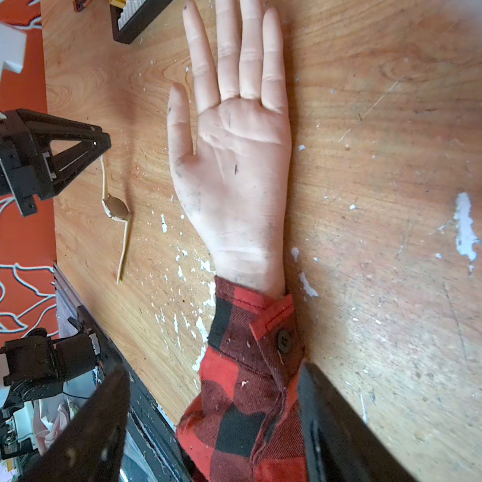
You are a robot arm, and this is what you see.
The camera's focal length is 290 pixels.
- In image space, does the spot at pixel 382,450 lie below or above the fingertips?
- The spot at pixel 382,450 appears below the fingertips in the shot.
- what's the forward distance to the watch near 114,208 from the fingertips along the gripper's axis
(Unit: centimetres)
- About 29.1 centimetres along the axis.
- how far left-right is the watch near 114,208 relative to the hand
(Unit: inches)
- Estimate: 5.4 inches left.
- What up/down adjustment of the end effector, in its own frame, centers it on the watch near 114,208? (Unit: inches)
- Go 3.0 inches down.
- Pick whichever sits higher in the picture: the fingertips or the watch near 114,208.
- In the picture, the watch near 114,208 appears higher than the fingertips.
